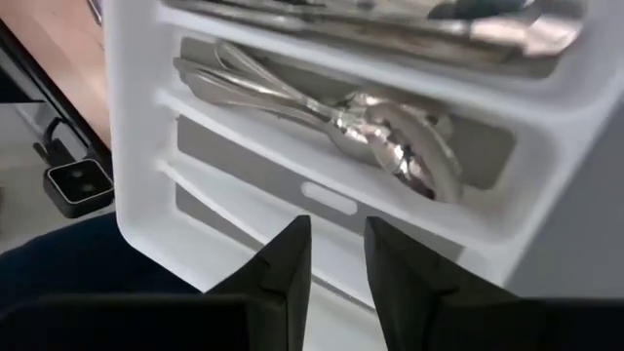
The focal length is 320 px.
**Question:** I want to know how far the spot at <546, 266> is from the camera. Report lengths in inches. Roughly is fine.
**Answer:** approximately 7 in

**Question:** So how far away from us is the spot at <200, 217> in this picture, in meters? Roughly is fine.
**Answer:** approximately 0.29 m

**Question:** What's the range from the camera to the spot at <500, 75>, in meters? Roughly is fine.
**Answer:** approximately 0.15 m

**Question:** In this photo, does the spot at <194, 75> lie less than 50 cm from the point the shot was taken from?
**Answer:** yes

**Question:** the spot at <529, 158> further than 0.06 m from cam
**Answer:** yes

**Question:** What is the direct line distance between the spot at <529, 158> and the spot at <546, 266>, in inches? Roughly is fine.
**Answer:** approximately 3 in

